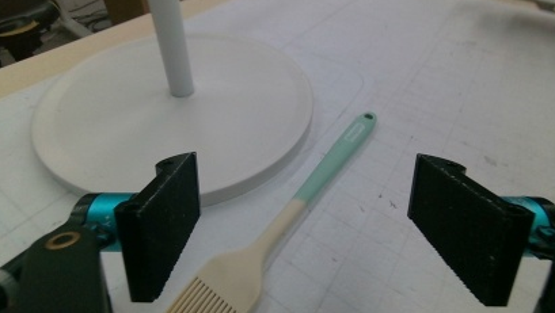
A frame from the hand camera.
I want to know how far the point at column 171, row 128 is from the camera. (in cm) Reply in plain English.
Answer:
Along the camera's viewing axis, the point at column 171, row 128 is 20.4 centimeters out.
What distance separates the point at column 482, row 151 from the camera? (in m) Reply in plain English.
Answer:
The camera is separated from the point at column 482, row 151 by 0.220 meters.
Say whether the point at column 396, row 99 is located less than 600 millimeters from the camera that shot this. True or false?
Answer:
true
